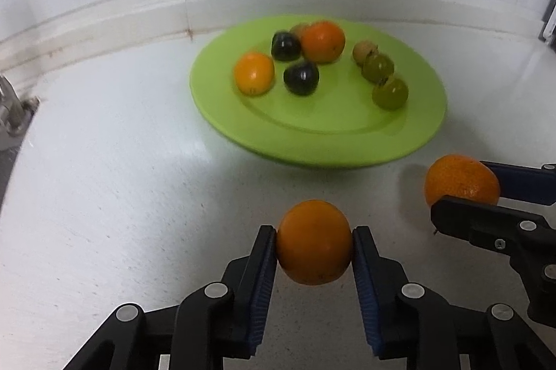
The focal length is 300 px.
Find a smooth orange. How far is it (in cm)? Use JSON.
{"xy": [314, 243], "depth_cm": 10.4}
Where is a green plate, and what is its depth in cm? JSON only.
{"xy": [318, 145], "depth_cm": 19.4}
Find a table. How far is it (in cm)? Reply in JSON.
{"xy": [122, 177], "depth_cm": 17.5}
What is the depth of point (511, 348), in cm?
4.9
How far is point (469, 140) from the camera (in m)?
0.236
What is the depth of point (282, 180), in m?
0.189
